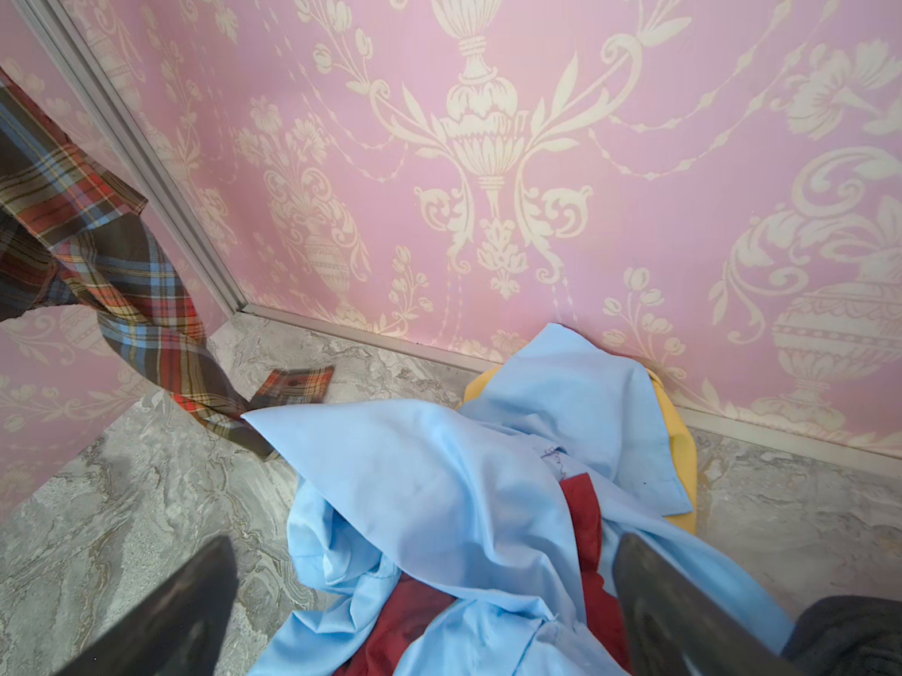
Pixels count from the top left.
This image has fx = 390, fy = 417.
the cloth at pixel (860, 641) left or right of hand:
right
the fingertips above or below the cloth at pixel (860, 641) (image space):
above
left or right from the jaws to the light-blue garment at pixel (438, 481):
right
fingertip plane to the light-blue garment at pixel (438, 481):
13 cm
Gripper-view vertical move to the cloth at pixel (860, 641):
down
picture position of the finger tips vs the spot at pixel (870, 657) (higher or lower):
higher
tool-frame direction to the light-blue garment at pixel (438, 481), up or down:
down
